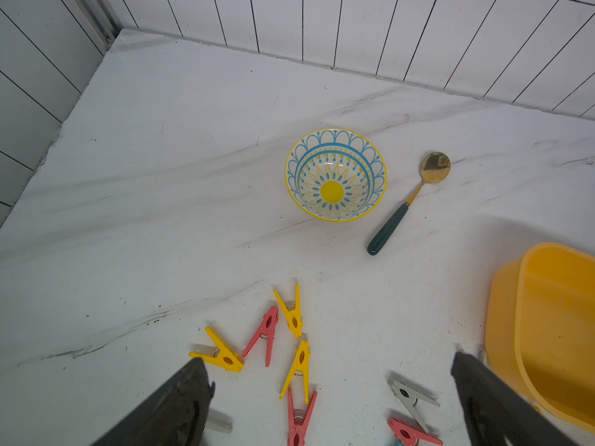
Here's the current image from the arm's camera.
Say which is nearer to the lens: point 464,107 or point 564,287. Point 564,287
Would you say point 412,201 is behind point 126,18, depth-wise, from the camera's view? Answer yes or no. No
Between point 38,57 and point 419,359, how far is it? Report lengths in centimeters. Approximately 61 cm
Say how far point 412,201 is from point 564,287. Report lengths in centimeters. Approximately 22 cm
